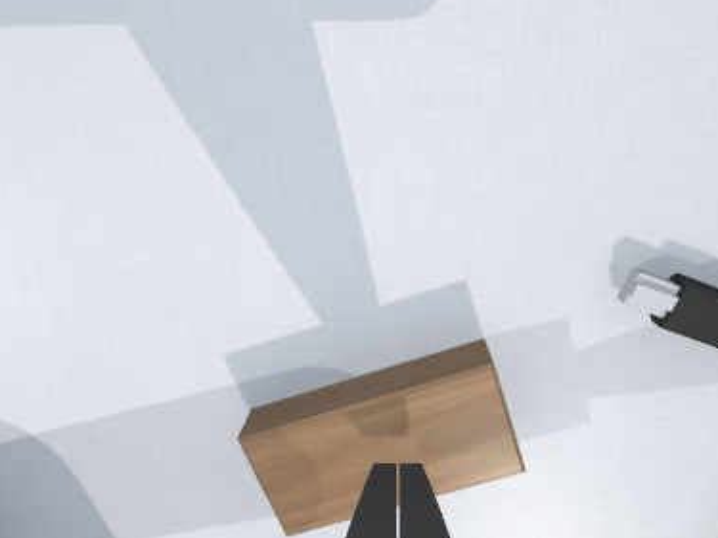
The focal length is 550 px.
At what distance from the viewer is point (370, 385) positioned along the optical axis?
18.6 cm

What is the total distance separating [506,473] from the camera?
7.10 inches

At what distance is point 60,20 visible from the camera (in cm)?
17.1

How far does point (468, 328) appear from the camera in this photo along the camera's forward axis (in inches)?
7.49

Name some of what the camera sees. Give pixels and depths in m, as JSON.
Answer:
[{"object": "block", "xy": [381, 424], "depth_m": 0.178}, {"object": "plug", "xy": [703, 313], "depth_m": 0.171}]

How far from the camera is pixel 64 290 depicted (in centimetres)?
19.5

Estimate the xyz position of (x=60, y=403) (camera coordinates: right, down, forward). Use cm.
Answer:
(-11.0, 5.0, 20.8)

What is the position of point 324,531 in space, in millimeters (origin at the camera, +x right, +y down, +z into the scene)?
(-14, 108, 218)

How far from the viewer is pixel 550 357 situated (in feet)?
0.628

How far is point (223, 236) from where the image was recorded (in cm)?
18.6

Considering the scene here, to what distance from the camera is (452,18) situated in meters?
0.164
